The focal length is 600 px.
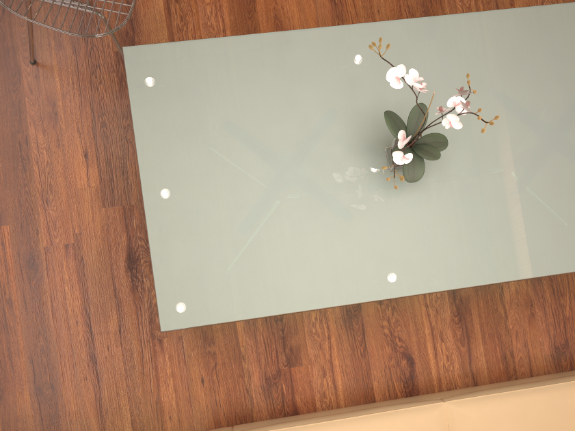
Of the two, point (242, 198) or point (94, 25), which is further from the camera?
point (94, 25)

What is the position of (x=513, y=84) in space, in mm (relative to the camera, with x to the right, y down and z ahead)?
(776, -446, 2122)

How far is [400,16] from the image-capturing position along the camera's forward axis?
9.05ft

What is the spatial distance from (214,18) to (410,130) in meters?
1.21

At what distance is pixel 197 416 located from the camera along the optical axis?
2373 millimetres

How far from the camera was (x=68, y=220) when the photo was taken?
249 centimetres

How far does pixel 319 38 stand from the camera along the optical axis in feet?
6.91

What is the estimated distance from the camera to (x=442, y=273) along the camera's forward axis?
6.50 feet

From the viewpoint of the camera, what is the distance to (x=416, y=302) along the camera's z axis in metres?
2.52

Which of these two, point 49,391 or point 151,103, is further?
point 49,391

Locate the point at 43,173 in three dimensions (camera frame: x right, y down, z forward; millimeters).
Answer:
(-993, -165, 2522)

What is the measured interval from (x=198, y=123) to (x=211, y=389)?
1070mm

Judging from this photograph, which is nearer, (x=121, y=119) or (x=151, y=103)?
(x=151, y=103)

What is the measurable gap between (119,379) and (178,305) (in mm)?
688

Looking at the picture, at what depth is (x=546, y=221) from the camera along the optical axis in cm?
204

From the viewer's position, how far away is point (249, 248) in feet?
6.41

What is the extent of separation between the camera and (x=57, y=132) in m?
2.56

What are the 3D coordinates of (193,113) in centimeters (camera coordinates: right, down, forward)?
(-30, -33, 203)

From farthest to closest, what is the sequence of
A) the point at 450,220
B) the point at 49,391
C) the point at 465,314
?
the point at 465,314 → the point at 49,391 → the point at 450,220

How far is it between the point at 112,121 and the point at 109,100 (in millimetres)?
90

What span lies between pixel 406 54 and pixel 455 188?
484mm

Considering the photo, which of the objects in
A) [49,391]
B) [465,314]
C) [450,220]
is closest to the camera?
[450,220]

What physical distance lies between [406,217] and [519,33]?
0.76m
